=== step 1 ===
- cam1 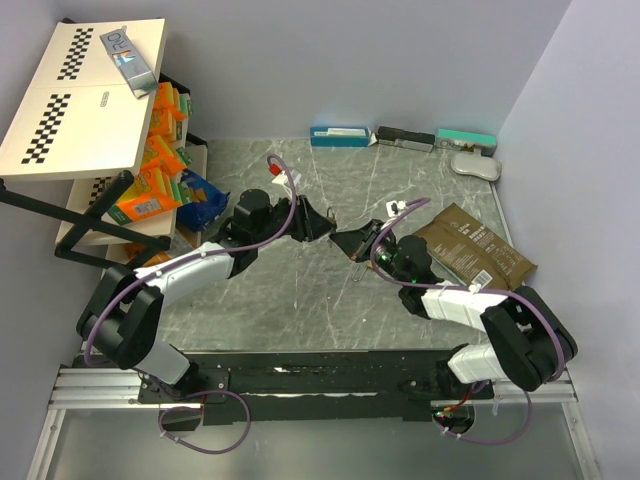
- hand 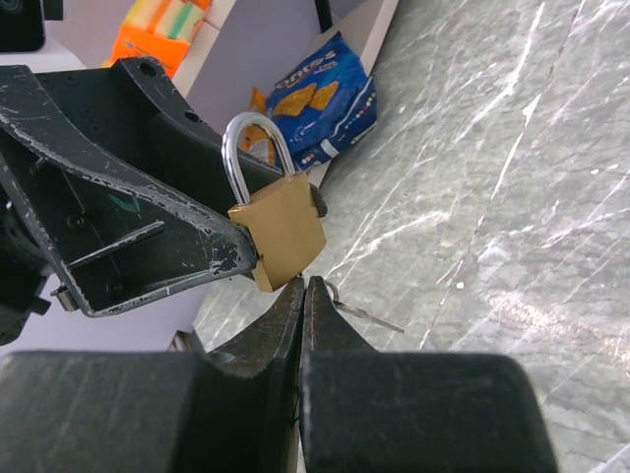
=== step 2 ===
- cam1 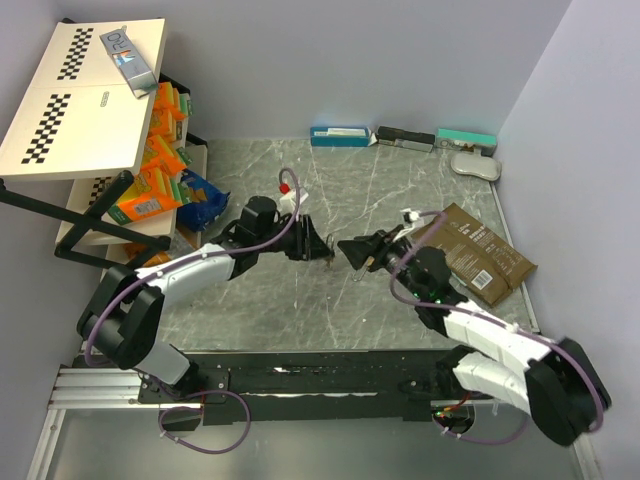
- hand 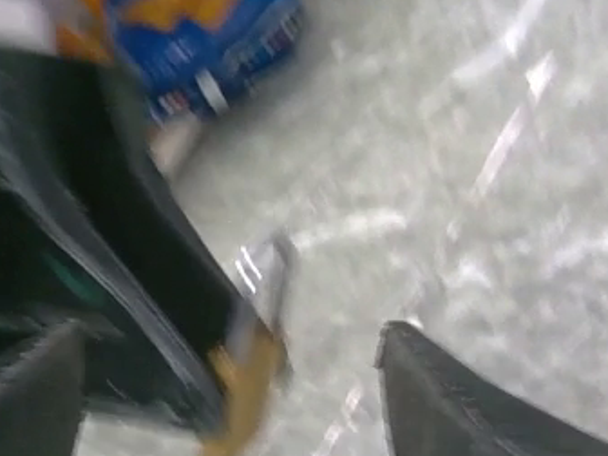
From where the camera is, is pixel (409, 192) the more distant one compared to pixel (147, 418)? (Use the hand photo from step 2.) yes
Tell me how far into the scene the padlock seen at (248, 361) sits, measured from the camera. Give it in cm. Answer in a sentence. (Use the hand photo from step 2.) The depth is 19.2 centimeters.
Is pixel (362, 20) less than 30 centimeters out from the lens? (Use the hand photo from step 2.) no
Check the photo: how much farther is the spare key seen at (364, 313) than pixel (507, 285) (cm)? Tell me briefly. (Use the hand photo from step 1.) 9.1 centimeters, approximately.
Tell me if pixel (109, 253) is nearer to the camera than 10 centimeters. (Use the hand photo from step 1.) no
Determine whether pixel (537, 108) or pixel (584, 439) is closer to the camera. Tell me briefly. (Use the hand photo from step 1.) Pixel (584, 439), I think.
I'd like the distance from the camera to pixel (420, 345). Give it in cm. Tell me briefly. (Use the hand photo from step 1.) About 31.3 centimeters from the camera.
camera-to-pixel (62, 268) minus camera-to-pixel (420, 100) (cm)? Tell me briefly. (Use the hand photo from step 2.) Looks like -27.4 centimeters.
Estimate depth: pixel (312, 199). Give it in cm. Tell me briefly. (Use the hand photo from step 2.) Maybe 47.0 centimeters.
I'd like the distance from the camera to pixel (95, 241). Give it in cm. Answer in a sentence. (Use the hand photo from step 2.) Its depth is about 18.6 centimeters.
